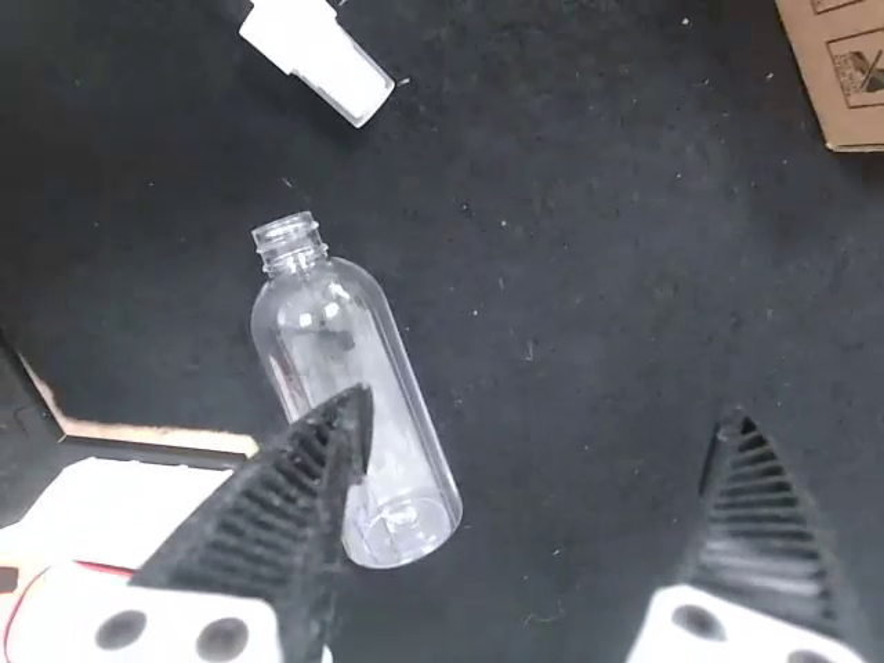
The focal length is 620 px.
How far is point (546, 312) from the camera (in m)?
0.22
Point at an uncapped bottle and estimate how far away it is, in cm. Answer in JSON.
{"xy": [330, 325], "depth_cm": 18.0}
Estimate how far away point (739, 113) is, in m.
0.21
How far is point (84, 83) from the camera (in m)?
0.18
